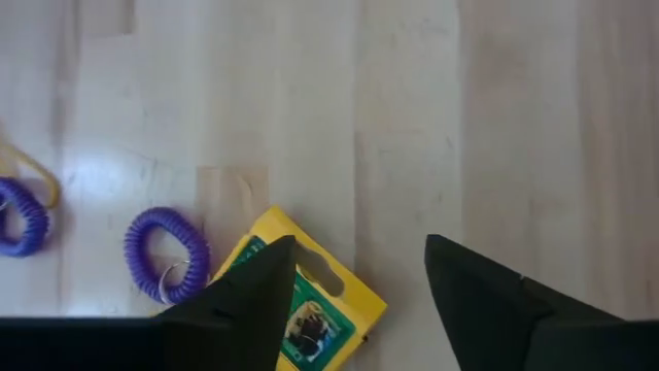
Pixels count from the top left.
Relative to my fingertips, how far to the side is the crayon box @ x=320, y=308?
Left: 1.5 cm.

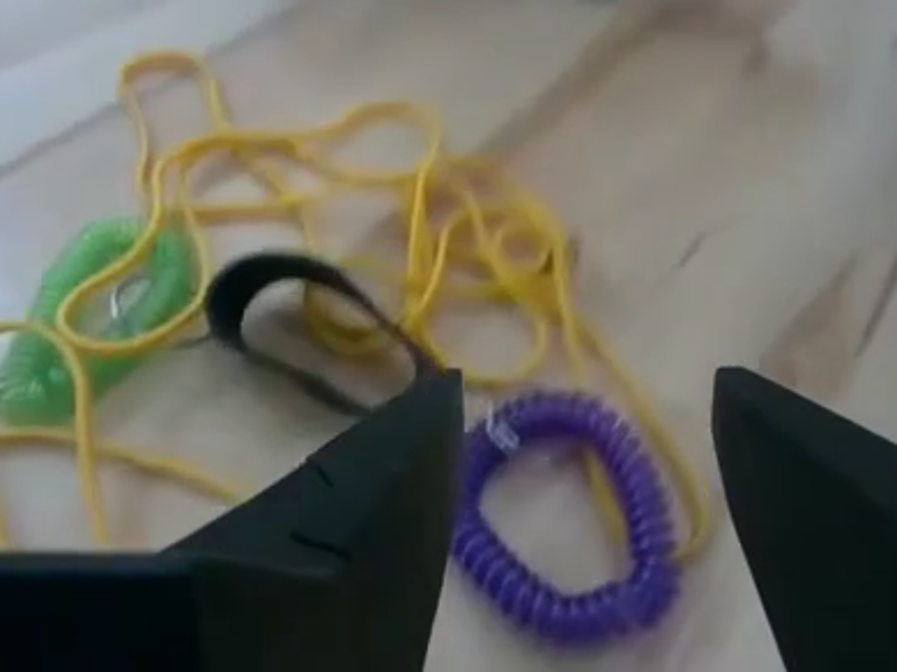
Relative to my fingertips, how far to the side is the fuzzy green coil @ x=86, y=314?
Left: 11.1 cm.

